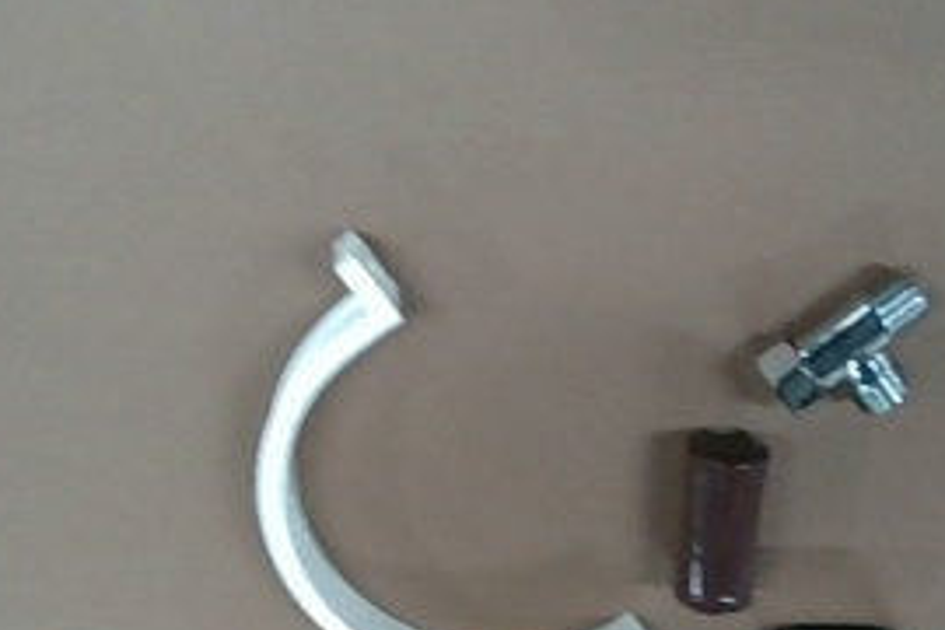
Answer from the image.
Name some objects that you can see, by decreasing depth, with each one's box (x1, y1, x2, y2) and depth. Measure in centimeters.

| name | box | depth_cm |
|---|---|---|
| dark brown cylinder | [676, 427, 770, 616] | 46.4 |
| metal pipe fitting | [756, 276, 931, 413] | 45.5 |

